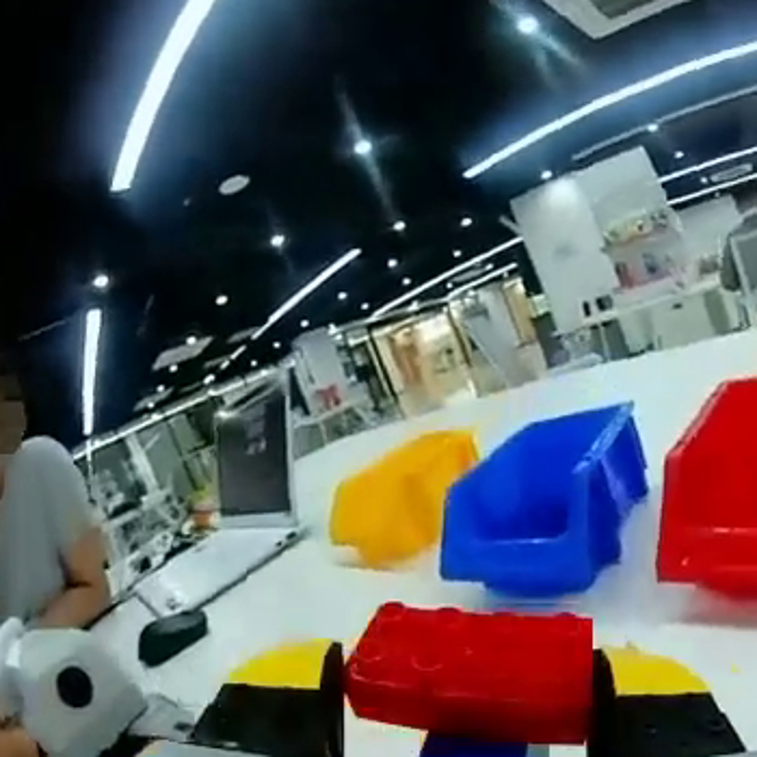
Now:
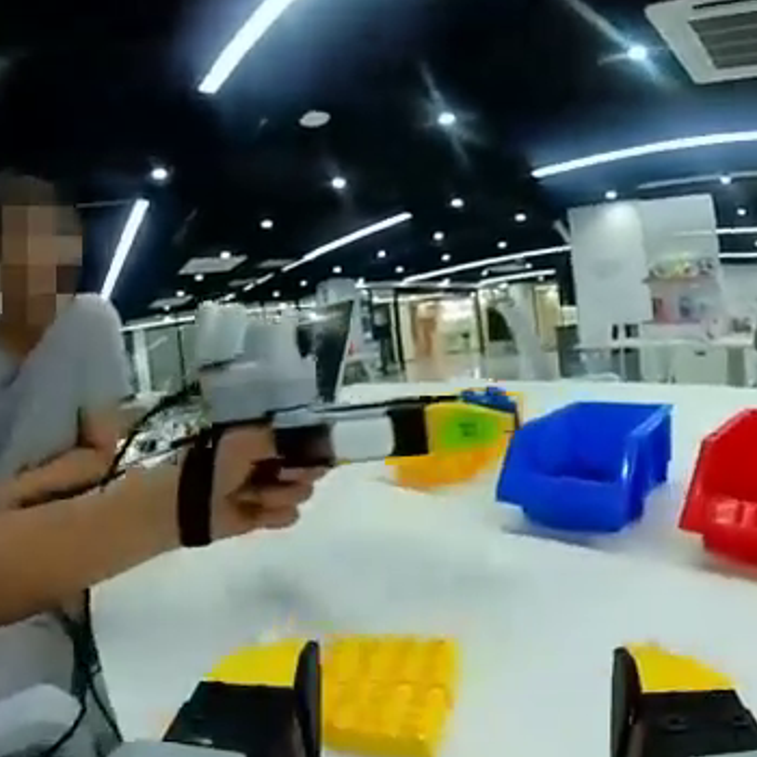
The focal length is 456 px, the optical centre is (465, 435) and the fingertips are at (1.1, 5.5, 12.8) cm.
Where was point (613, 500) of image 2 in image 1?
[573, 553]
